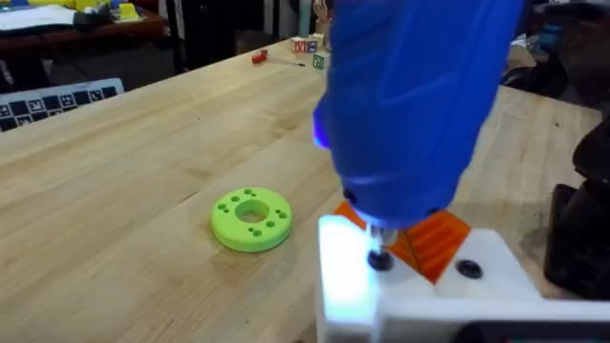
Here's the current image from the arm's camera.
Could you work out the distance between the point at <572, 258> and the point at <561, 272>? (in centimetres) 2.7 cm
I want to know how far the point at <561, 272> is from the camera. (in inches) 14.3 in
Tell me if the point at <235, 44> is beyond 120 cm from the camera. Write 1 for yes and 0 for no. 1
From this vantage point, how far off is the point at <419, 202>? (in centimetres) 9.3 cm
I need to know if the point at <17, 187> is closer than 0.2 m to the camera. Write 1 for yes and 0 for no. 0
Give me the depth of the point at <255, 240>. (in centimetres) 35.2 cm
